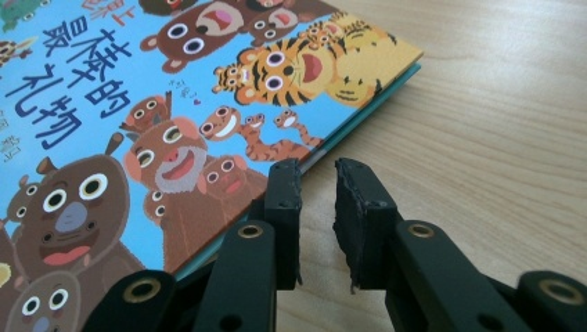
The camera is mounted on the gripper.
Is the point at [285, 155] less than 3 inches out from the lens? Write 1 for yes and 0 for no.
0

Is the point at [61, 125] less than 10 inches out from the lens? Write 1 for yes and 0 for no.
1

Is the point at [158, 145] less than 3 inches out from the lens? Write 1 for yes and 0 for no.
0

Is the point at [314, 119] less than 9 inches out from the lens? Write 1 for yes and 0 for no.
1

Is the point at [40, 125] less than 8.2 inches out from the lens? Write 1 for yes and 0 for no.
1

